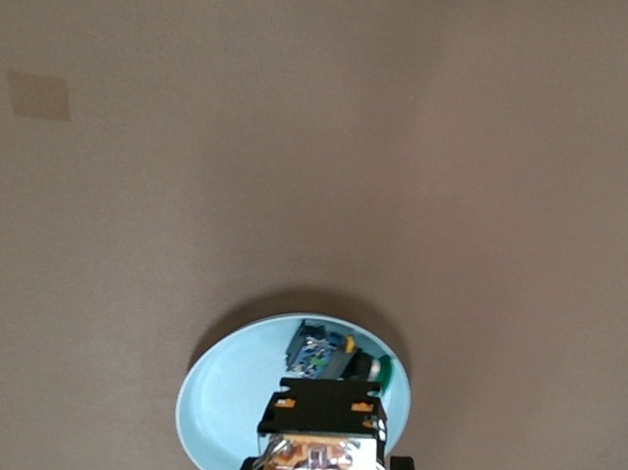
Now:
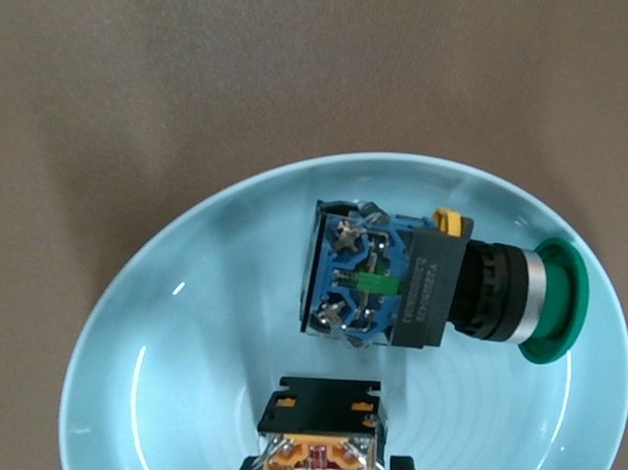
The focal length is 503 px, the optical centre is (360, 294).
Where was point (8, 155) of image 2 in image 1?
[193, 279]
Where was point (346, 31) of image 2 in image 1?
[331, 266]
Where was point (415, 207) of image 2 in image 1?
[339, 331]
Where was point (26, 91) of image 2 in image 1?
[209, 261]
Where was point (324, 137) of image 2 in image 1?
[312, 298]
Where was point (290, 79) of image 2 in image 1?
[306, 277]
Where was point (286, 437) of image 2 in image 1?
moved
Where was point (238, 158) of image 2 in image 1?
[277, 298]
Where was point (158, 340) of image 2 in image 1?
[224, 355]
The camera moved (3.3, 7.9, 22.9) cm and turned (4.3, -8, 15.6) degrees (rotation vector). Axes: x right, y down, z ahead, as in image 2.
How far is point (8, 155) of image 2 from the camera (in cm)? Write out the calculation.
In image 1: (193, 279)
Lens distortion: small
Without the rotation = (193, 279) rotated by (-4.3, 8, -15.6) degrees = (274, 351)
Disparity in x = 274 − 8 = 266 px
Pixels from centre = 274 − 360 = -86 px
Depth = (focal length × move right − pixels from centre × move ahead) / disparity = (503 × 3.3 − (-86) × 22.9) / 266 = (1659.9 − (-1969.4)) / 266 = 3629.3 / 266 = 13.6 cm
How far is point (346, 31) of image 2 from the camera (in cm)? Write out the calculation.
In image 1: (331, 266)
Lens distortion: small
Without the rotation = (331, 266) rotated by (-4.3, 8, -15.6) degrees = (399, 303)
Disparity in y = 303 − 31 = 272 px
Pixels from centre = 303 − 294 = 9 px
Depth = (focal length × move down − pixels from centre × move ahead) / disparity = (503 × 7.9 − 9 × 22.9) / 272 = (3973.7 − 206.1) / 272 = 3767.6 / 272 = 13.9 cm
